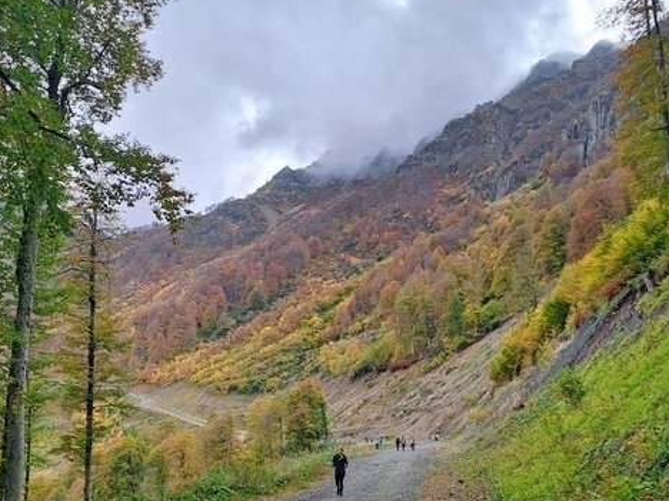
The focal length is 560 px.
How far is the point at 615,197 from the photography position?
72.1 m

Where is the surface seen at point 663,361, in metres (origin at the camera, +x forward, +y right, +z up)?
(12.68, 7.21, -2.50)

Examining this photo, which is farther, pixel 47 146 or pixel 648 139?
pixel 648 139

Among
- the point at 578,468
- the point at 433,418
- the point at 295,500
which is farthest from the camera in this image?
the point at 433,418

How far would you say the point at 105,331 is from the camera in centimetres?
2116

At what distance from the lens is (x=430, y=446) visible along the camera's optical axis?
45.7 metres

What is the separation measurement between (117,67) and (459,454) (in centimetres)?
2478

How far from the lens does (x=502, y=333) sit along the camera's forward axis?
70.3 meters

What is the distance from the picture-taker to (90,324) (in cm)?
2104

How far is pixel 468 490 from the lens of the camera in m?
16.4

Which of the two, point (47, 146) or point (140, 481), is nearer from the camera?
point (47, 146)

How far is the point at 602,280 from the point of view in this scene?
103ft

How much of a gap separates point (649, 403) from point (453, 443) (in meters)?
31.5

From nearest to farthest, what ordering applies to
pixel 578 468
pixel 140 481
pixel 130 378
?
pixel 578 468
pixel 130 378
pixel 140 481

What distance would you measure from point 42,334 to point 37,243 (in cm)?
650

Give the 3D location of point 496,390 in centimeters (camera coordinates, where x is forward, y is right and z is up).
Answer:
(4738, 1356, -1194)

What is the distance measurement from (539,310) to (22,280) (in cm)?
4047

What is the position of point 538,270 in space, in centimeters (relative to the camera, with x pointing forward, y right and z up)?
(7579, 2666, -290)

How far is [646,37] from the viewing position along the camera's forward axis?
23.3 meters

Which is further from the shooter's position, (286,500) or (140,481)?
(140,481)

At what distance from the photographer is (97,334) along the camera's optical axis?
21.1 meters

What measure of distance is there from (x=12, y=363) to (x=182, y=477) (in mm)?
28805

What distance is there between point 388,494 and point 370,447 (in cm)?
3765
